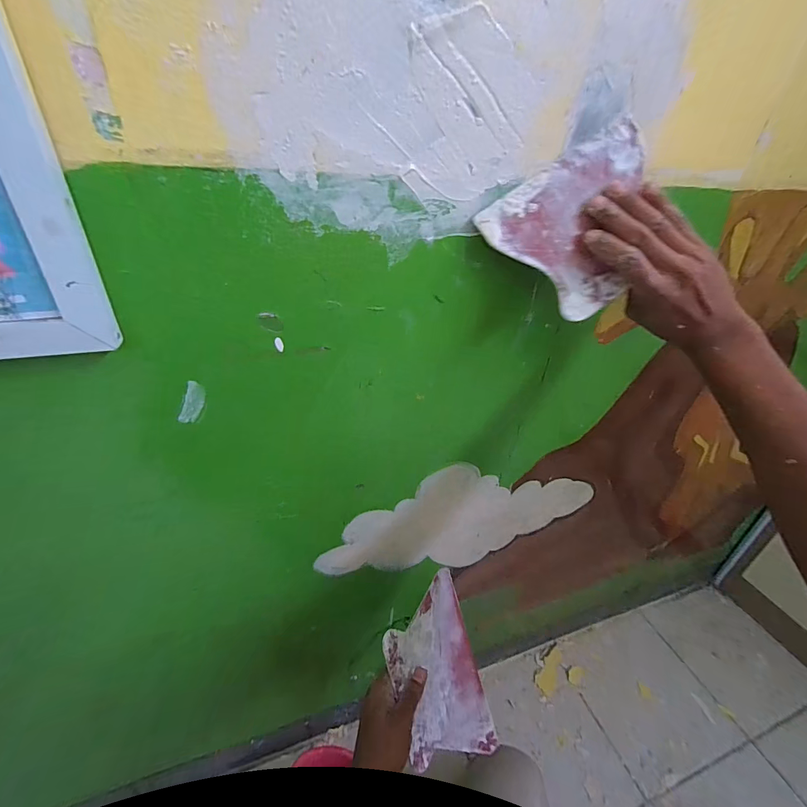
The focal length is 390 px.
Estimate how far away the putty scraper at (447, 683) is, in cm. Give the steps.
Endpoints: (438, 571), (489, 754)
Physical size: about 24.3 cm
Apparent size = sqrt((489 - 438)^2 + (754 - 571)^2) = 190 px
Distance from the camera = focal length * physical size / apparent size = 390 * 24.3 / 190 = 49.9 cm
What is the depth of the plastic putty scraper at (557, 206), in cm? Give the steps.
Endpoints: (485, 241), (639, 131)
Physical size: about 17.5 cm
Apparent size = sqrt((639 - 485)^2 + (241 - 131)^2) = 189 px
Distance from the camera = focal length * physical size / apparent size = 390 * 17.5 / 189 = 36.1 cm
